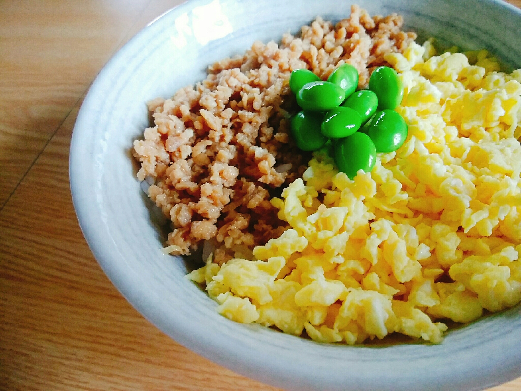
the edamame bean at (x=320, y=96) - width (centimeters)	1
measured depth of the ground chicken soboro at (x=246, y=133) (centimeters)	17
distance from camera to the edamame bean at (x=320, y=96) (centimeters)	16
